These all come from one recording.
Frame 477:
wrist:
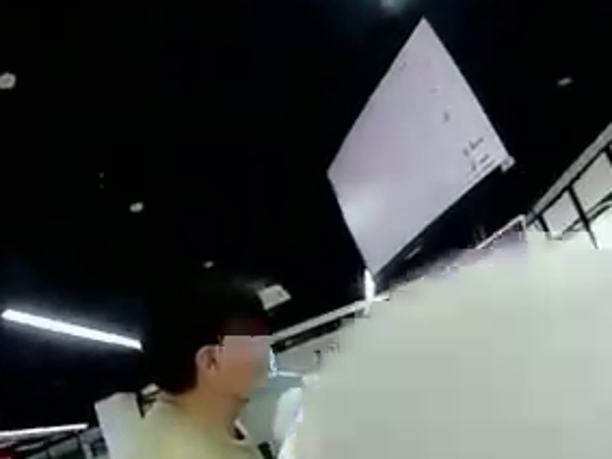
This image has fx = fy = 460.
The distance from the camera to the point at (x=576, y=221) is 4.59 m.
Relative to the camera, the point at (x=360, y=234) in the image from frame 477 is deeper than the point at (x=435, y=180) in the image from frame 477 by 0.34 m.
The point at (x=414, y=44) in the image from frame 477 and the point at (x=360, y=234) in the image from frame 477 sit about 0.53 m from each other.
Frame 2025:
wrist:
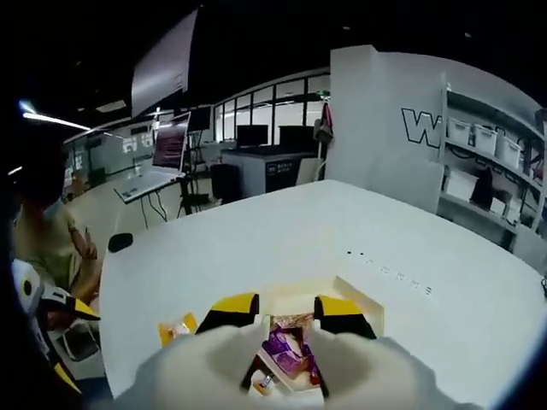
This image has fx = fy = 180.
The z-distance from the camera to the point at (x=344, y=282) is 0.30 m.
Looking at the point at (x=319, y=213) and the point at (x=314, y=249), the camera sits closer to the point at (x=314, y=249).
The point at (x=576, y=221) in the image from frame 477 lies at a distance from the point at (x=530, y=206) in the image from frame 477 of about 0.77 m.
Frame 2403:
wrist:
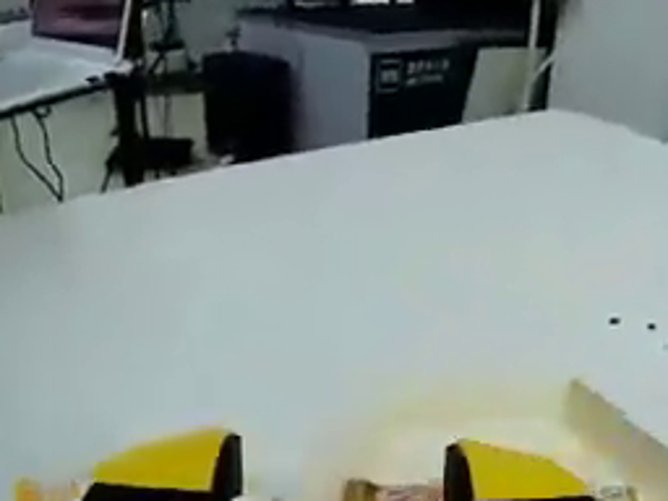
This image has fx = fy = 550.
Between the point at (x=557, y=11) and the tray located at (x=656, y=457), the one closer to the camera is the tray located at (x=656, y=457).
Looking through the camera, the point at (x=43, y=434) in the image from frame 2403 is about 0.30 m away.
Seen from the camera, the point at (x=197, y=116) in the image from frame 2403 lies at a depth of 3.48 m.
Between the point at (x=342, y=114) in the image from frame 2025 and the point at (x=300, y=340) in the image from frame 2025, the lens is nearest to the point at (x=300, y=340) in the image from frame 2025.
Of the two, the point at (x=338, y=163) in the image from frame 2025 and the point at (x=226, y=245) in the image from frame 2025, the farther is the point at (x=338, y=163) in the image from frame 2025.
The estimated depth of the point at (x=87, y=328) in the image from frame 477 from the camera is 4.50 m.
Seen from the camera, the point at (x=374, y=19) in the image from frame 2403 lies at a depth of 2.35 m.
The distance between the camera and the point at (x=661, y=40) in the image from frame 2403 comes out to 1.94 m.
